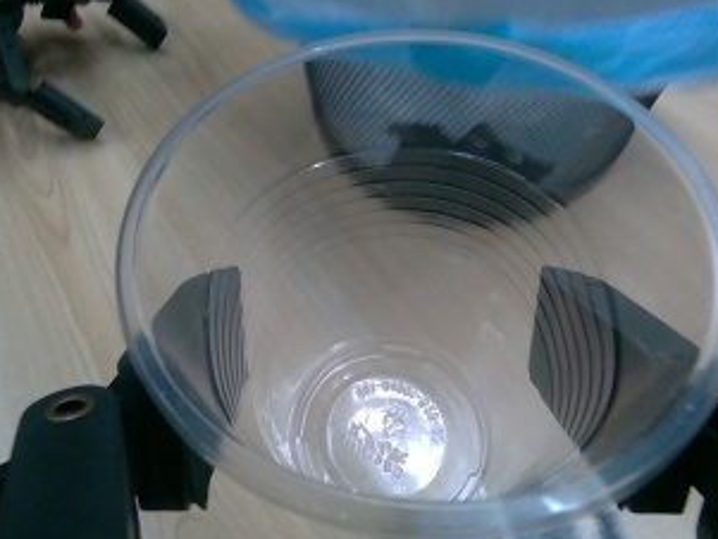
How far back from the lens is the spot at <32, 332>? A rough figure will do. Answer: I'd estimate 25cm.
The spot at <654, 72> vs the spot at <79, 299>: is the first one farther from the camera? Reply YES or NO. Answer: NO.
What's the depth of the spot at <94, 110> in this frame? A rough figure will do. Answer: It's roughly 34cm from the lens.
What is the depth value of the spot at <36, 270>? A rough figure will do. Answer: 27cm, roughly.
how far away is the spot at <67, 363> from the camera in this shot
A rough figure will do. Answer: 24cm or so.
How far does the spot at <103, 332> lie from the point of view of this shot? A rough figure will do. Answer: The depth is 25cm.
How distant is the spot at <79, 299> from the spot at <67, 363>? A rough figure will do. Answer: Looks like 4cm.
